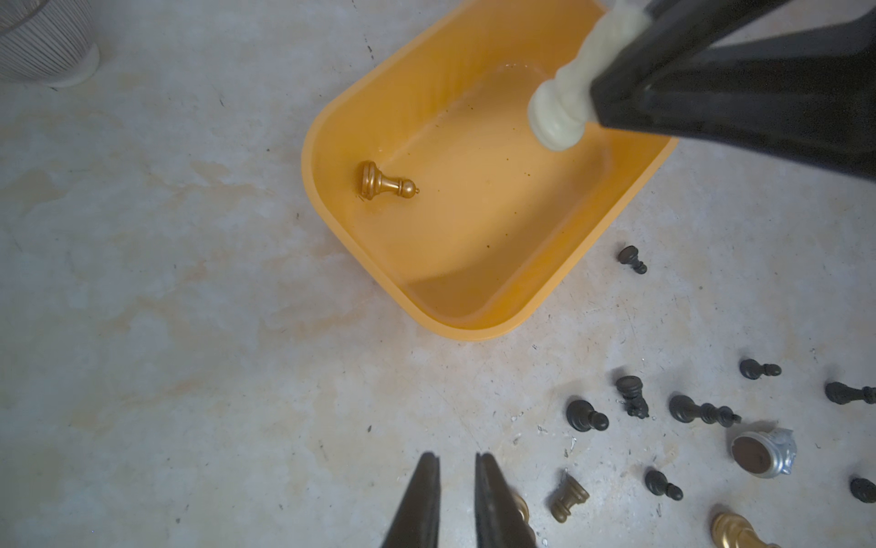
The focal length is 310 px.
Suppose the camera faces due south. Is the gold pawn located at (x=378, y=183) on the west or east side of the black pawn located at (x=582, y=415)?
A. west B. east
=> B. east
Is the black pawn located at (x=582, y=415) inside a full-height crop that spans from the image's left edge to the gripper?
A. yes B. no
=> B. no
